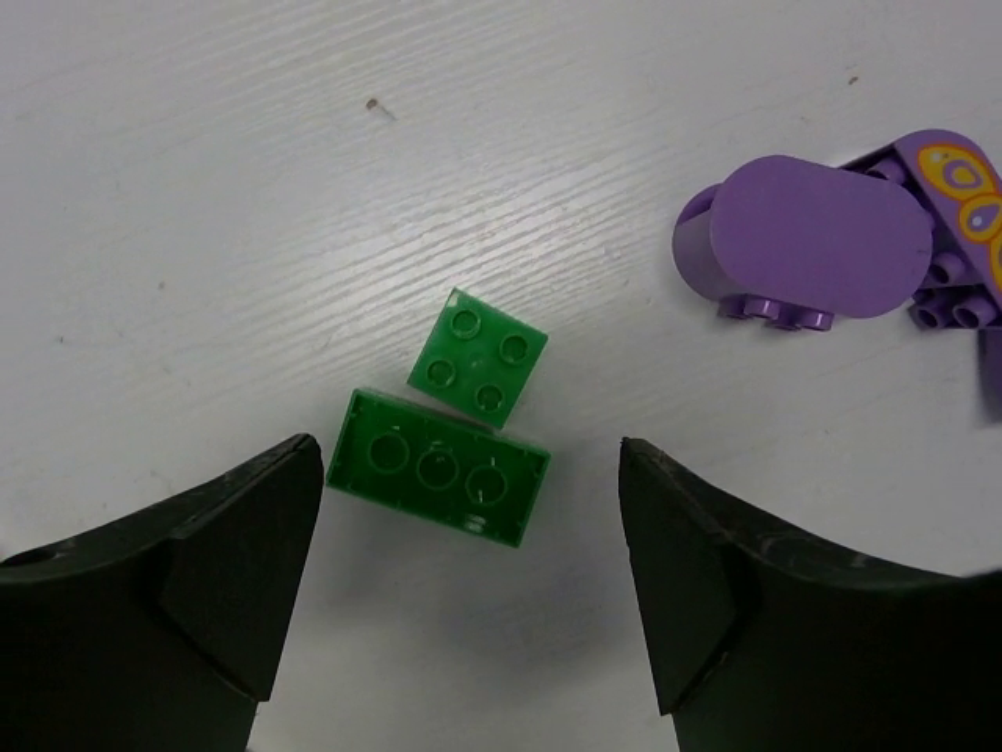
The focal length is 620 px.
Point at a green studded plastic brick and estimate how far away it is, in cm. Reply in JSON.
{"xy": [415, 461], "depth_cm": 19.1}
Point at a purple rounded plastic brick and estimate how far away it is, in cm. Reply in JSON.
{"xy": [819, 238], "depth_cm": 16.7}
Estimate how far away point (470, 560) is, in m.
0.20
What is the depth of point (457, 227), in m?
0.20
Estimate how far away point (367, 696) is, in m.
0.21
